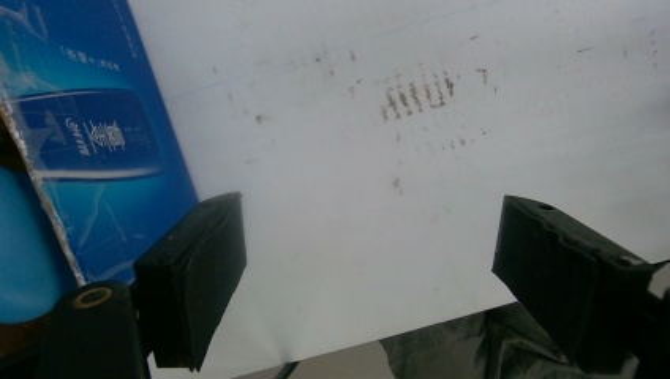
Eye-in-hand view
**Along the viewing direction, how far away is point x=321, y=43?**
12.2 in

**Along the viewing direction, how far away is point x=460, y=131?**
13.0 in

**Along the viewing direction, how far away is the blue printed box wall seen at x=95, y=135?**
8.2 in

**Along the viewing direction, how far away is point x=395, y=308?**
14.4 in

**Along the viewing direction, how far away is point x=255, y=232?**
13.5 in

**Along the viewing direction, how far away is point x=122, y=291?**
2.5 in

